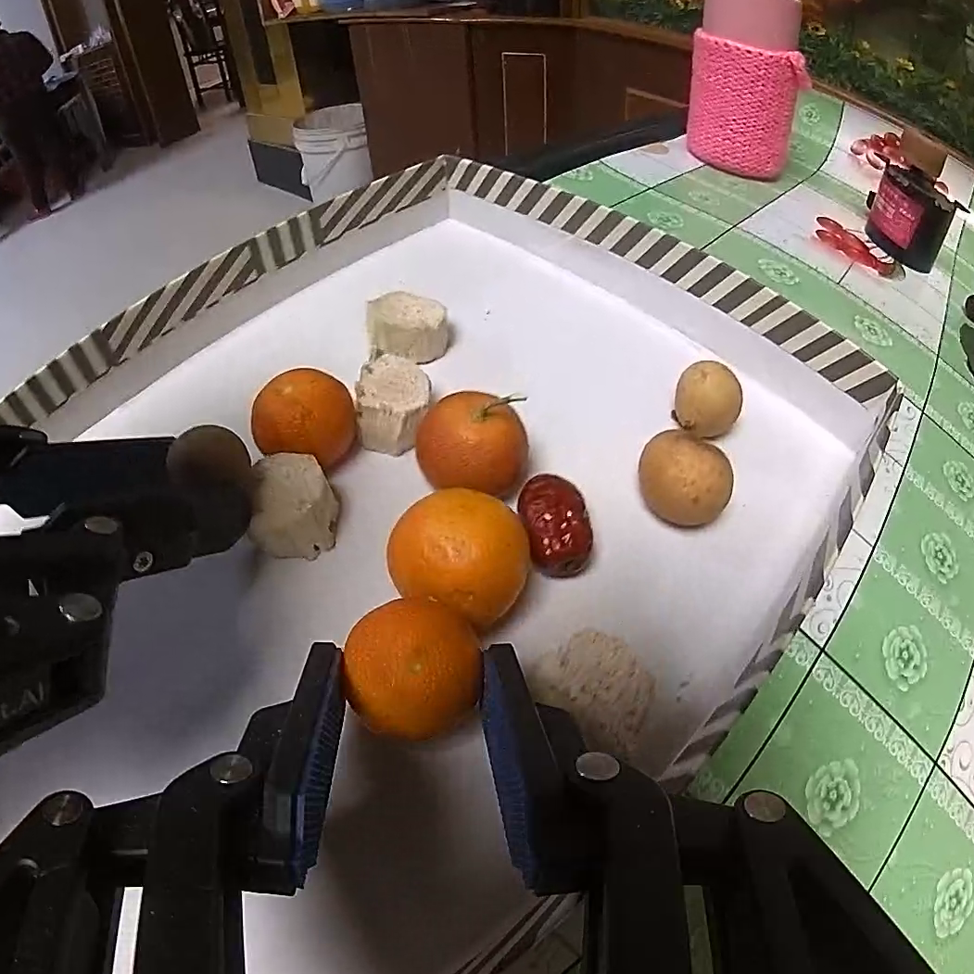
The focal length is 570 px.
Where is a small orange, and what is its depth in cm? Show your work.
Position in the image: (302, 409)
Edges: (254, 402), (356, 429)
Size in the image = sqrt((356 - 254)^2 + (429 - 402)^2) = 106 px
Real size ≈ 3.2 cm
Depth = focal length * real size / size in the image = 570 * 3.2 / 106 = 17.2 cm
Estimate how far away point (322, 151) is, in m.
1.50
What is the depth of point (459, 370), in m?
0.20
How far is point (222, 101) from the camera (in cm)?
312.3
